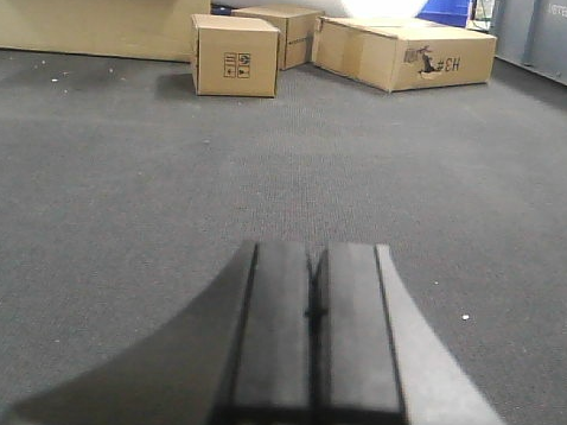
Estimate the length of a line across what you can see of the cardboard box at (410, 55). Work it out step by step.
Real span ≈ 31.1 cm
Endpoints: (313, 54), (492, 57)
Apparent span = √((492 − 313)² + (57 − 54)²) = 179 px
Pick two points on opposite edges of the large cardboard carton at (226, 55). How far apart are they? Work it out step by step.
Real span ≈ 11.2 cm
Endpoints: (194, 54), (277, 57)
Apparent span = √((277 − 194)² + (57 − 54)²) = 83 px
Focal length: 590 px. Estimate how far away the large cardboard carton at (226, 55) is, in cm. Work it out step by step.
Distance from the camera = focal length × real span ÷ apparent span = 590 × 11.2 ÷ 83 = 79.6 cm
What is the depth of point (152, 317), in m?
0.343
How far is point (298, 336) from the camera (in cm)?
8.7
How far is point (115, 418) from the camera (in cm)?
6.2
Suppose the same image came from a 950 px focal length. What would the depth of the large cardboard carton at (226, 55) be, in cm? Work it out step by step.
Distance from the camera = focal length × real span ÷ apparent span = 950 × 11.2 ÷ 83 = 128.2 cm
